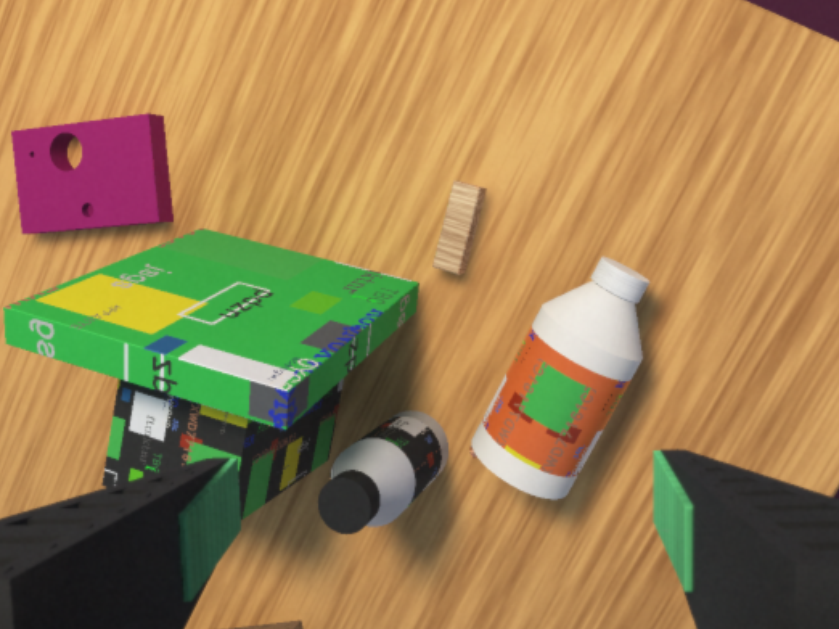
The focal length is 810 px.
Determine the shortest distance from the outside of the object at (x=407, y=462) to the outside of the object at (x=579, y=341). 2.9 cm
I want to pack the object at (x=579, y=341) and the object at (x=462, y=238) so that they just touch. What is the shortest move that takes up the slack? 5.8 cm
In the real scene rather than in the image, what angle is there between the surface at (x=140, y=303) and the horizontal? 77 deg
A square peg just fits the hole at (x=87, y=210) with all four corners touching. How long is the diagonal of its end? 1.0 cm
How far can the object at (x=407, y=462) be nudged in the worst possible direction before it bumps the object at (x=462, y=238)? 9.5 cm
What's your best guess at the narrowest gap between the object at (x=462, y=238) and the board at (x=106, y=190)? 19.4 cm
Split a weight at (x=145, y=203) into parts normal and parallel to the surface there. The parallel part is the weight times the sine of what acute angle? 0 deg
